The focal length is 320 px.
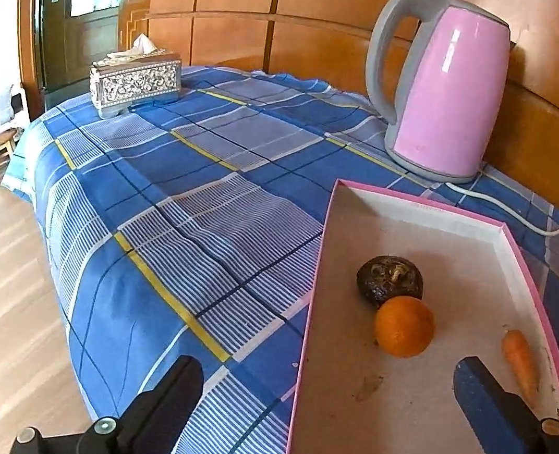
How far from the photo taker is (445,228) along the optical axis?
11.44 inches

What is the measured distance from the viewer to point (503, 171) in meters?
0.459

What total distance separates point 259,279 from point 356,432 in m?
0.126

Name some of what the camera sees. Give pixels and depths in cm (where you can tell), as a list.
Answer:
- pink-rimmed tray (312, 320)
- dark round fruit (389, 279): 20.6 cm
- pink kettle (440, 87): 31.9 cm
- carrot (519, 363): 16.4 cm
- tissue box (135, 80): 48.8 cm

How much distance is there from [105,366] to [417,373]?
0.764 feet

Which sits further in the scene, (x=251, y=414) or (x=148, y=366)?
(x=148, y=366)

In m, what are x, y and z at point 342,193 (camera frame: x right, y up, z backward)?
(0.058, 0.032, -0.295)

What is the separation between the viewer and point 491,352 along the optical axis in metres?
0.184

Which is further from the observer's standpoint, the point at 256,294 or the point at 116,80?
the point at 116,80

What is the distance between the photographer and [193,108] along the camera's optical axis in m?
0.530

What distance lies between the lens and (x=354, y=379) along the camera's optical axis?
6.73 inches

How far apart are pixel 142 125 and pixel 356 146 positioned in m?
0.333

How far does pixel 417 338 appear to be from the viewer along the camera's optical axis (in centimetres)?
16.3

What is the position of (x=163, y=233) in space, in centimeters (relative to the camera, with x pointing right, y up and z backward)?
(-10.0, -0.4, -26.4)

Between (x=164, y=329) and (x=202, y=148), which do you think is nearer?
(x=164, y=329)

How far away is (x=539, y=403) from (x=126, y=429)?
0.251 m

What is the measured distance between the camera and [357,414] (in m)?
0.153

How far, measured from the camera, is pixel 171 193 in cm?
31.3
